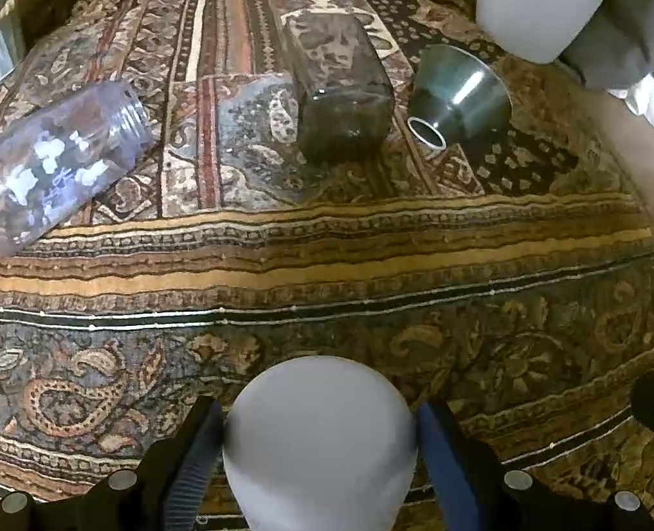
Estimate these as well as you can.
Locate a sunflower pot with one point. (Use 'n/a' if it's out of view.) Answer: n/a
Camera distance of the green metal cup (inches)? (Use 'n/a' if it's out of view.) Answer: roughly 9.1 inches
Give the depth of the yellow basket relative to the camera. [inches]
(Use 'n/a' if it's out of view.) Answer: n/a
